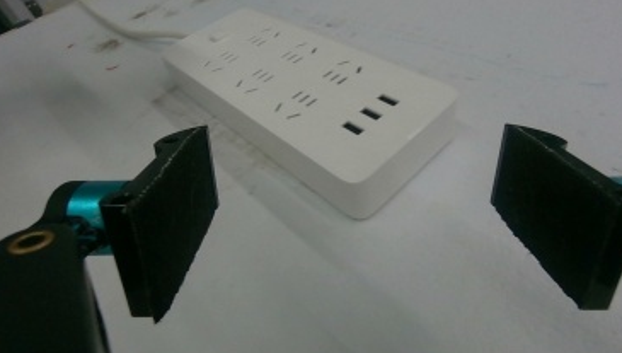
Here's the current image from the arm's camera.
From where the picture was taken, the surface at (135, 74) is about 33.7 centimetres away.
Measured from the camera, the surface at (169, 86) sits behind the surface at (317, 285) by 14.2 centimetres.
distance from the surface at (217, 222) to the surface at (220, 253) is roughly 2.0 centimetres
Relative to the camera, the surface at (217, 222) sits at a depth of 20.6 centimetres.
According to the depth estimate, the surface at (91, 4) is 49.0 centimetres from the camera.
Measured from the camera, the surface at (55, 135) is 29.5 centimetres away.
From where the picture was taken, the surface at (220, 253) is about 19.3 centimetres away.
